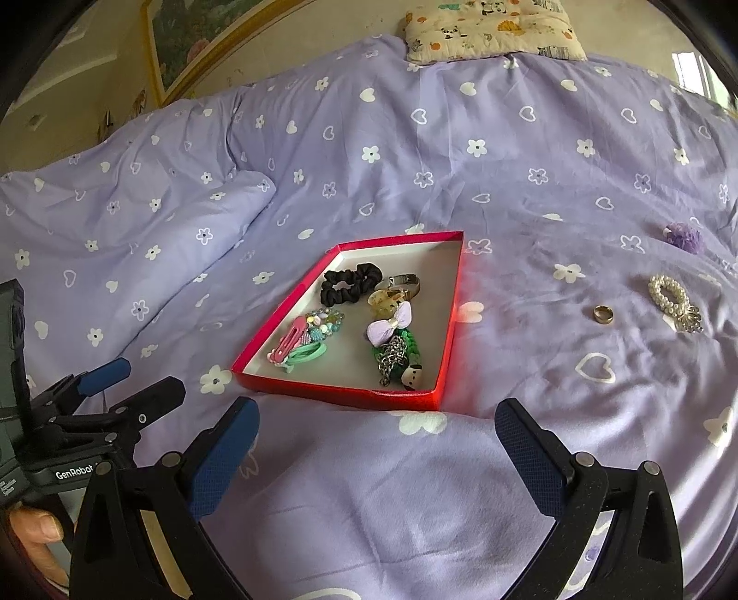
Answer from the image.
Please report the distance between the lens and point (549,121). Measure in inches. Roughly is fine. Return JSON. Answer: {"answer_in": 16}
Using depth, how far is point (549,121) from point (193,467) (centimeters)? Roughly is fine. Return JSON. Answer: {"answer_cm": 70}
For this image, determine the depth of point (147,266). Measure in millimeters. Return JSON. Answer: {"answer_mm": 489}
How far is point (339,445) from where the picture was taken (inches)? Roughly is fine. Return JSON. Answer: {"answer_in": 6}
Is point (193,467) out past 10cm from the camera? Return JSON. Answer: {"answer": false}
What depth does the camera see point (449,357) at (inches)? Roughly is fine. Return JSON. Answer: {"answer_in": 9}
